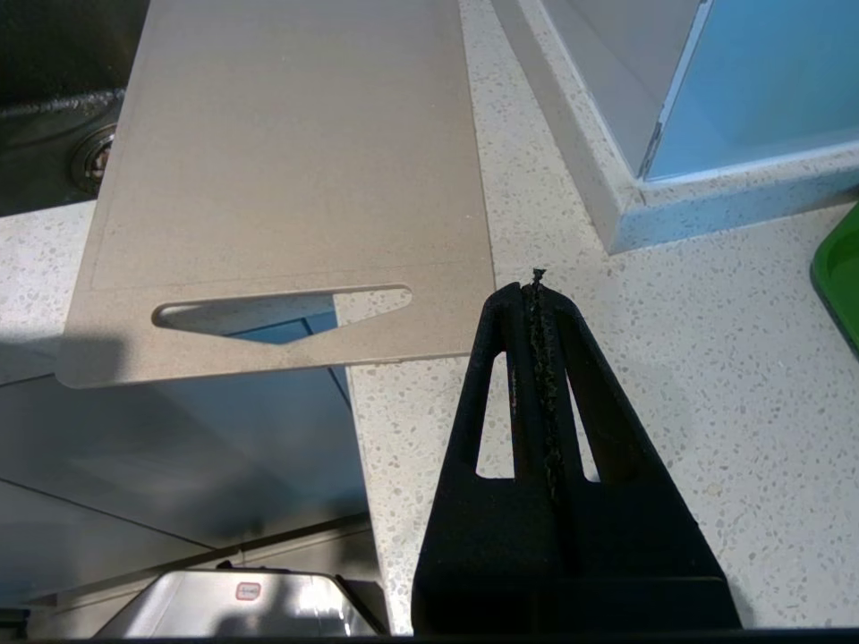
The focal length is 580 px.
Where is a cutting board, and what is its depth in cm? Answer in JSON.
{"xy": [290, 186], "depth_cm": 37.5}
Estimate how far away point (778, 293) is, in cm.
34.3
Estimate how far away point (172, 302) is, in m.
0.335
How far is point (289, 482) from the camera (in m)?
0.741
